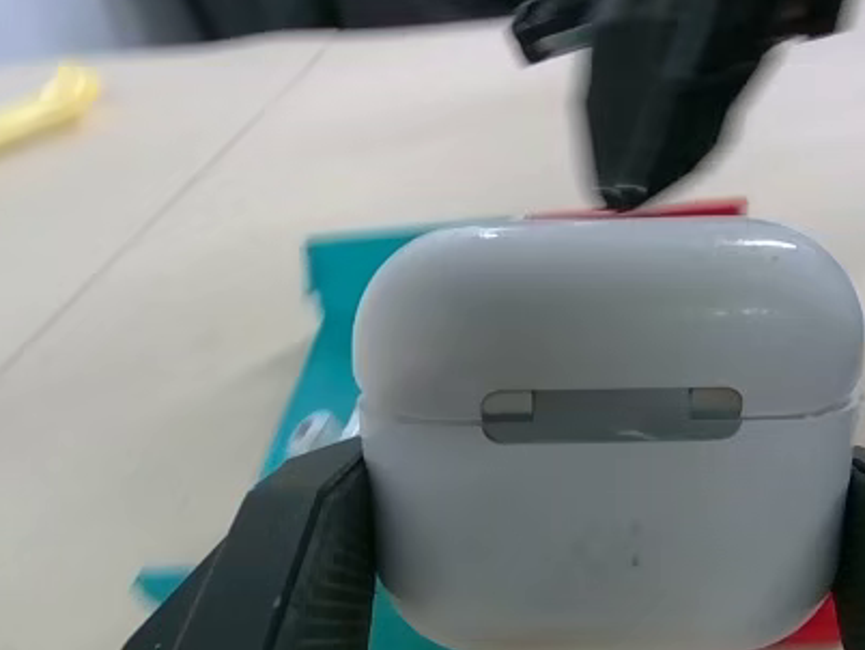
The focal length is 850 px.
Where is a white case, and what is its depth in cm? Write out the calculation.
Pixel: (605, 435)
Endpoints: (361, 442), (850, 433)
Apparent span = sqrt((850 - 361)^2 + (442 - 433)^2) = 489 px
Actual span: about 5.1 cm
Depth = focal length * actual span / apparent span = 850 * 5.1 / 489 = 8.9 cm
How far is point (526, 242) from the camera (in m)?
0.09
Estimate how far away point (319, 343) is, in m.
0.32
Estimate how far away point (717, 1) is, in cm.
14.6
